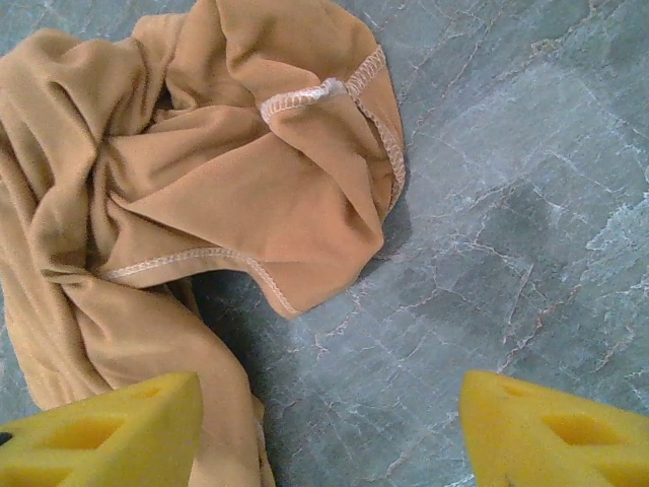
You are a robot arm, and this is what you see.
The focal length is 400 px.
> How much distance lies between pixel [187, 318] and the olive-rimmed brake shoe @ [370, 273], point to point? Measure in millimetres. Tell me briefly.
I don't see the olive-rimmed brake shoe anywhere in the frame.
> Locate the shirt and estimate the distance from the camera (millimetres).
[218, 396], 184 millimetres
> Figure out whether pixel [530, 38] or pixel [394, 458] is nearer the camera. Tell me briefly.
Out of pixel [394, 458] and pixel [530, 38], closest to the camera is pixel [530, 38].
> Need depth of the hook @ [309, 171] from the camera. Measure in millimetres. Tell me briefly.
I don't see the hook anywhere in the frame.
